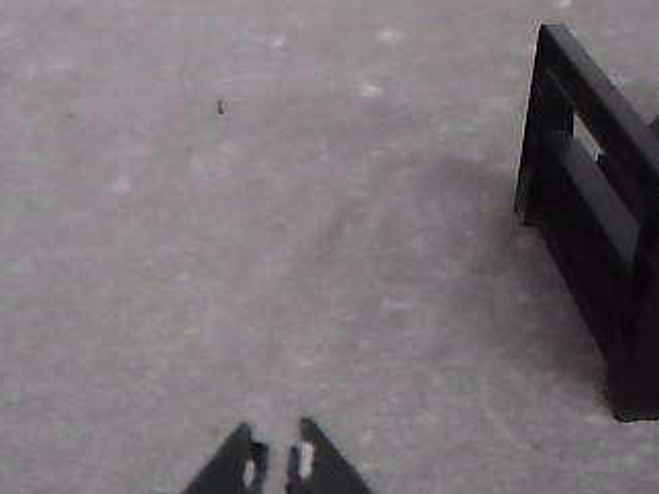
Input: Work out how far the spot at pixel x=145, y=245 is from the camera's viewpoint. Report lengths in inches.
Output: 14.3 in
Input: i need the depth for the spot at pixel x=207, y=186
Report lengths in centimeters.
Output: 40.1 cm
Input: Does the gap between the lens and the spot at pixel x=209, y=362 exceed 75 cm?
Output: no
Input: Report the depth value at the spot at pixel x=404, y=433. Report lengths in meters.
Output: 0.281 m
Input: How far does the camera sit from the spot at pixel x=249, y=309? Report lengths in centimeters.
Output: 33.0 cm
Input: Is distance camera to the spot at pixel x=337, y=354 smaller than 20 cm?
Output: no
